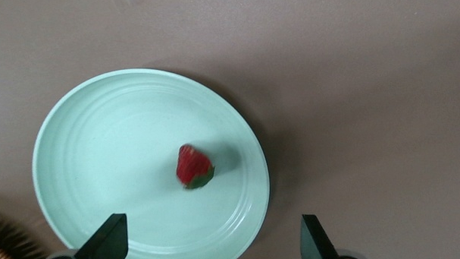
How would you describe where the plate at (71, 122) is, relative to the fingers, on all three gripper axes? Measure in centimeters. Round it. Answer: 13 centimetres to the left; 4 centimetres up; 9 centimetres forward.
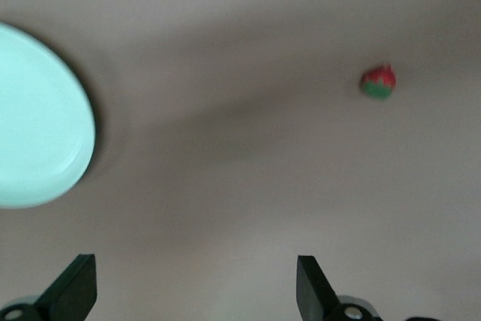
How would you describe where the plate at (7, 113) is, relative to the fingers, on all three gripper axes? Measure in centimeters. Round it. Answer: 21 centimetres to the left; 7 centimetres up; 19 centimetres forward.
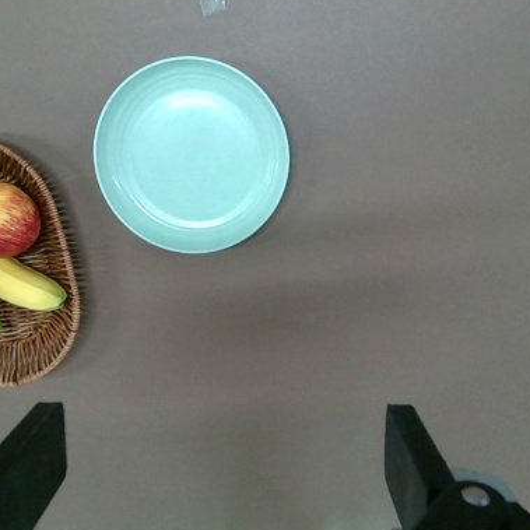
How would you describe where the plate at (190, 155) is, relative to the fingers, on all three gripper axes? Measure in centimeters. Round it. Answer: 6 centimetres to the left; 8 centimetres up; 41 centimetres forward.
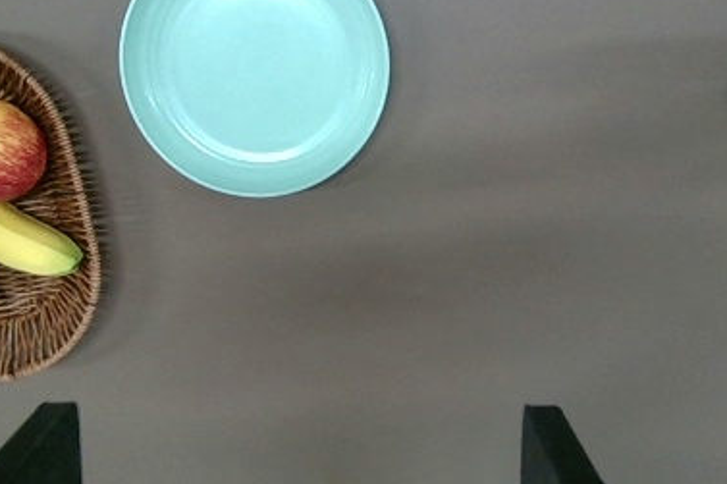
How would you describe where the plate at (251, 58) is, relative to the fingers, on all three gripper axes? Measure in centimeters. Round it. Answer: 6 centimetres to the left; 9 centimetres up; 41 centimetres forward.
